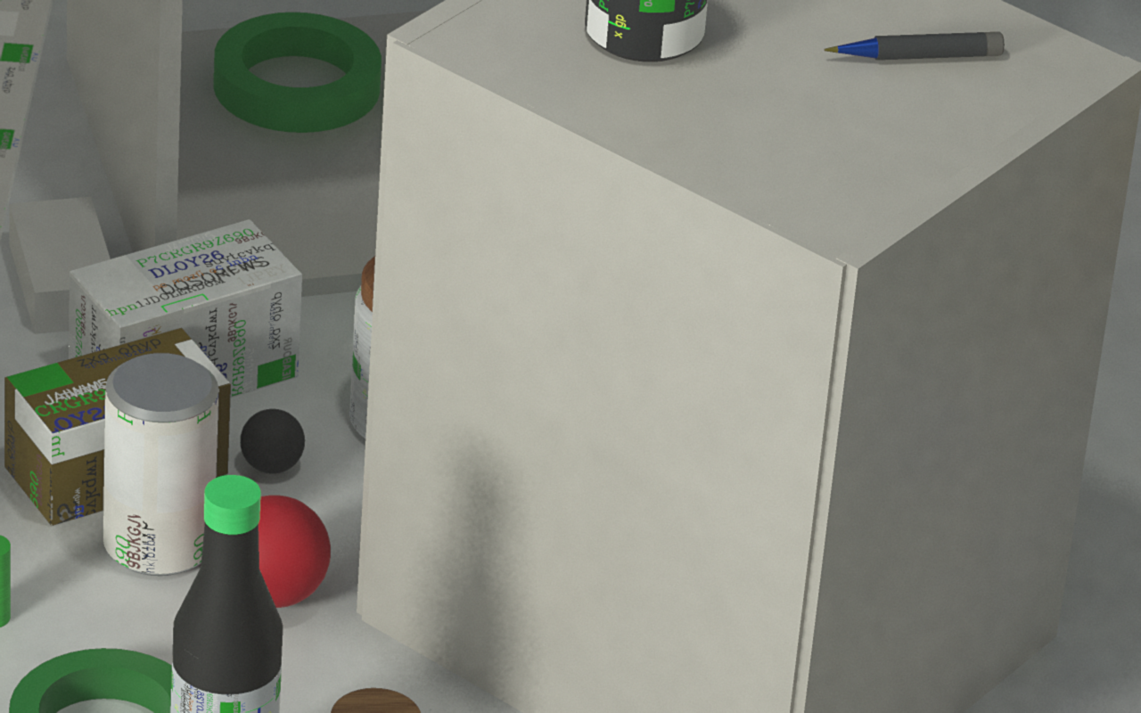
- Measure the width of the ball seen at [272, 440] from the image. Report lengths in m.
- Around 0.04 m across.
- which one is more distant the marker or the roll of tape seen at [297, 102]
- I think the roll of tape.
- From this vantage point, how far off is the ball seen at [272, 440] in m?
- Approximately 3.07 m.
